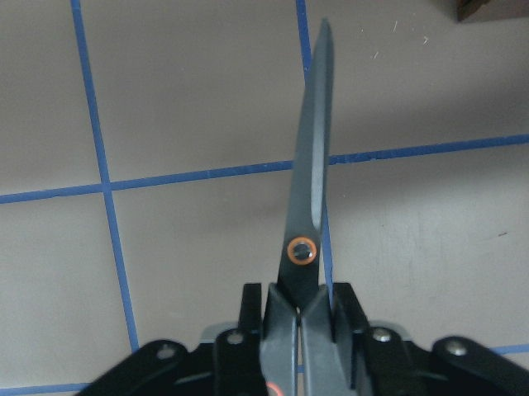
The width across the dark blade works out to 12 millimetres.
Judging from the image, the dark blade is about 96 millimetres long.
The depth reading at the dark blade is 137 millimetres.
